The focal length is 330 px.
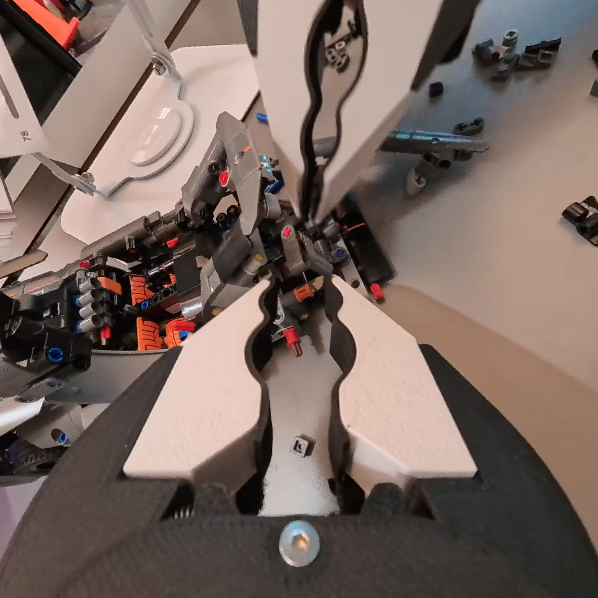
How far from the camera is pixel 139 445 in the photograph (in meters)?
0.066

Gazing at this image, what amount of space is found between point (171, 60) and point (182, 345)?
0.332 metres

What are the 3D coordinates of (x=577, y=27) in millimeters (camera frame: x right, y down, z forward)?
(153, -148, 188)

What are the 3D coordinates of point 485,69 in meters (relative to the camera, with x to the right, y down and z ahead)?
(0.111, -0.135, 0.202)

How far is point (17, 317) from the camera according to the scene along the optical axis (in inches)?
4.12

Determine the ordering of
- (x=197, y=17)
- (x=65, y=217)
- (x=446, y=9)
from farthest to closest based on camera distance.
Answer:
1. (x=197, y=17)
2. (x=65, y=217)
3. (x=446, y=9)

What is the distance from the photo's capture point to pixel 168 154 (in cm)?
29.1

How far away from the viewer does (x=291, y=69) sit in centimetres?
12.6

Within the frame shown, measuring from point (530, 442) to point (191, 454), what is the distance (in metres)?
0.133

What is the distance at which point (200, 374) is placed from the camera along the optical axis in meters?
0.083

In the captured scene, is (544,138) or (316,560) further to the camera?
(544,138)

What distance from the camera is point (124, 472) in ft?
0.202

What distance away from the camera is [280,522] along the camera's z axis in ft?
0.164

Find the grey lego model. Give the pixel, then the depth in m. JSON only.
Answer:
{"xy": [147, 282], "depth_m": 0.197}

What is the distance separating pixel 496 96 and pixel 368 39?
0.121 m

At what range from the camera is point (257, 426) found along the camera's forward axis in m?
0.070

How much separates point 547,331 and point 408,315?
5.8cm

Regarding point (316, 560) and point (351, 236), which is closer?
point (316, 560)
